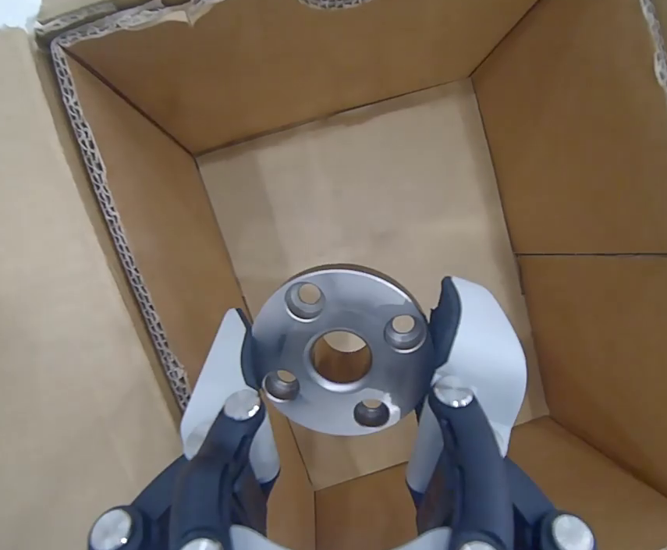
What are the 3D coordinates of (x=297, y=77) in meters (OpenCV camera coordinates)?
(-0.021, -0.108, 0.214)

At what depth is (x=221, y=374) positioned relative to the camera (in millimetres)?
97

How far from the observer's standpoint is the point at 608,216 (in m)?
0.195

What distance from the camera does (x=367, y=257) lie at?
0.959 feet

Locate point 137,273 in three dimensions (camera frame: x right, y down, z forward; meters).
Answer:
(-0.074, 0.000, 0.142)

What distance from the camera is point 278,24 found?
0.163 metres

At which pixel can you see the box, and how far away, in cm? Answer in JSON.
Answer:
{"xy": [570, 149], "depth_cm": 21.0}

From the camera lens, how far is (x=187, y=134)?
245 mm

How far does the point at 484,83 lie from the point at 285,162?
15.8cm

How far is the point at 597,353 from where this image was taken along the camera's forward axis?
0.230 metres

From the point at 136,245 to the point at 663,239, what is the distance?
0.235 metres

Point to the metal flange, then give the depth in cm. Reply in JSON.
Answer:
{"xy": [344, 308], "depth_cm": 10.8}

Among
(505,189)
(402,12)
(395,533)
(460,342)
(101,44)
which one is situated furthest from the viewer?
(505,189)

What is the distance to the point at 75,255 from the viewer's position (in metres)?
0.131

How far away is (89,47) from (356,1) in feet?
0.348

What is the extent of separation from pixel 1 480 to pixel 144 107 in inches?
6.82

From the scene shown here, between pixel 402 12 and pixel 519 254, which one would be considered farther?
pixel 519 254

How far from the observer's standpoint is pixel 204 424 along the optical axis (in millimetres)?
85
